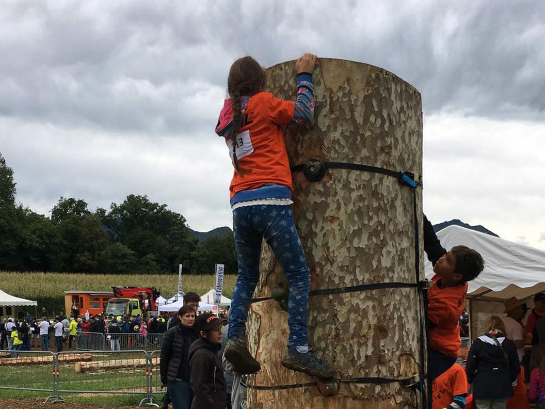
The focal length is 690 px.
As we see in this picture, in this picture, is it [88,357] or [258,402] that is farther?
[88,357]

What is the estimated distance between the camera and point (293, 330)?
271 cm

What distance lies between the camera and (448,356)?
3.33 meters

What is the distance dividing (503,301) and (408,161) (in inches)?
370

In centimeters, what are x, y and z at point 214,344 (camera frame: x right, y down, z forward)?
(-59, 143, 709)

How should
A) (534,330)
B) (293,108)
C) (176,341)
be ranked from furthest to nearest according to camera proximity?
(534,330) > (176,341) > (293,108)

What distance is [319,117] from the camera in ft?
9.30

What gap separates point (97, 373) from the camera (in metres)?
17.9

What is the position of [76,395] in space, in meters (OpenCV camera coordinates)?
(-4.16, 4.05, 14.85)

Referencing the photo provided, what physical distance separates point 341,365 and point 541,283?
7.73m

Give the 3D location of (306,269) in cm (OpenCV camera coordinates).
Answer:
(14, 26, 273)

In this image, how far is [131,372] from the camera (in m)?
16.2

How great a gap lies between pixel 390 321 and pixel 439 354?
2.32ft

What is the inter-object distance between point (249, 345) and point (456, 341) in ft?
3.51

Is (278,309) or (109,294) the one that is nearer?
(278,309)

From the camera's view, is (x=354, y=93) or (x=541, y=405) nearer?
(x=354, y=93)

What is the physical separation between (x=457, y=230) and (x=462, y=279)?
6117mm

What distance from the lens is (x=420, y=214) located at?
3026 millimetres

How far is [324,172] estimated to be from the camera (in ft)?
9.11

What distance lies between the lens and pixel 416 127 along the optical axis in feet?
9.88

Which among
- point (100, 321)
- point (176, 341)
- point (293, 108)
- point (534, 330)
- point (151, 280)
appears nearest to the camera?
point (293, 108)

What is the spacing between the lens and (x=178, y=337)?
25.6 ft

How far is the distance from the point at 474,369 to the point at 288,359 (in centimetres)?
625
